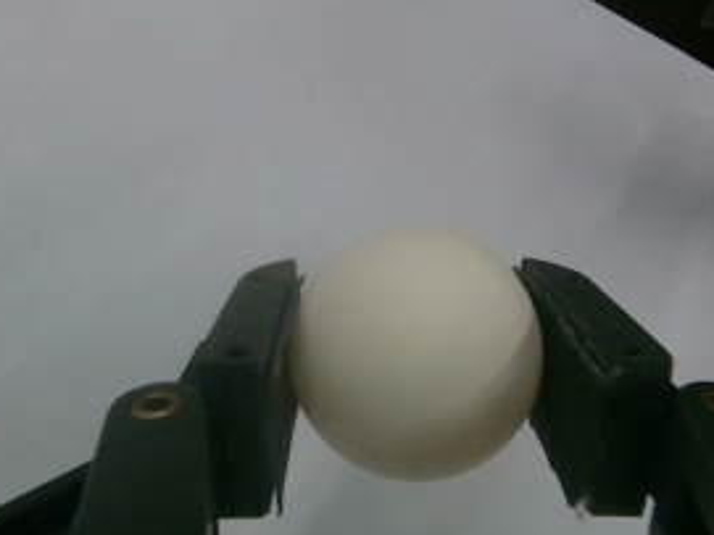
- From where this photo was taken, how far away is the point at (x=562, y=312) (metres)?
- approximately 0.073 m
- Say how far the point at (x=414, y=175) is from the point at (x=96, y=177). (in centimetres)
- approximately 13.5 cm
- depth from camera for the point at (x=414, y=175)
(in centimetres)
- approximately 26.5 cm
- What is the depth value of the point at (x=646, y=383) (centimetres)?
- approximately 6.0 cm
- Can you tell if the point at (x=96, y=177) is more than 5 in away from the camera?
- yes
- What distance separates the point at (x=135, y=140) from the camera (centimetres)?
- approximately 23.0 cm
